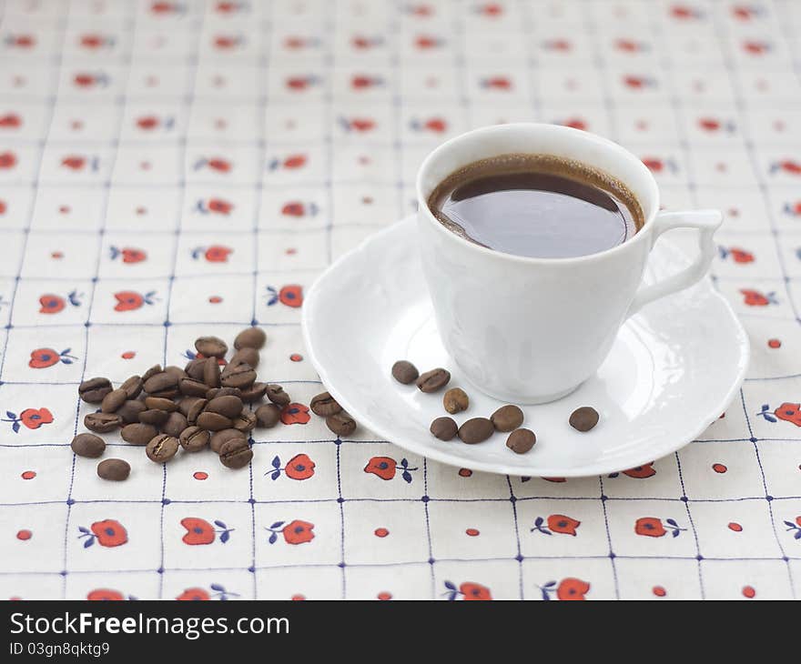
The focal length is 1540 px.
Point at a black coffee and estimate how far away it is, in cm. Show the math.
Pixel: (537, 206)
Opposite edges: (430, 197), (641, 216)
Apparent span = sqrt((641 - 430)**2 + (216 - 197)**2) = 212 px
Real span ~ 6.8 cm
Distance from the camera = focal length * real span / apparent span = 1540 * 6.8 / 212 = 49.4 cm
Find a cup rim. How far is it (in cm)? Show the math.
Pixel: (553, 129)
Opposite edges: (415, 182), (659, 202)
Apparent span = sqrt((659 - 415)**2 + (202 - 182)**2) = 245 px
Real span ~ 7.7 cm
Distance from the camera = focal length * real span / apparent span = 1540 * 7.7 / 245 = 48.4 cm
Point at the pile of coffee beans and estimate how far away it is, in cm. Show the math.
Pixel: (194, 407)
Opposite edges: (74, 439), (328, 393)
Apparent span = sqrt((328 - 74)**2 + (439 - 393)**2) = 258 px
Real span ~ 8.4 cm
Distance from the camera = focal length * real span / apparent span = 1540 * 8.4 / 258 = 50.1 cm
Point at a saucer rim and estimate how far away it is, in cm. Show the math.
Pixel: (497, 465)
Opposite edges: (308, 352), (723, 410)
Apparent span = sqrt((723 - 308)**2 + (410 - 352)**2) = 419 px
Real span ~ 13.0 cm
Distance from the camera = focal length * real span / apparent span = 1540 * 13.0 / 419 = 47.8 cm
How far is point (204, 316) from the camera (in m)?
0.56
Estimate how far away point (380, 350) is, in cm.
51.7
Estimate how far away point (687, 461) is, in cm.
49.7
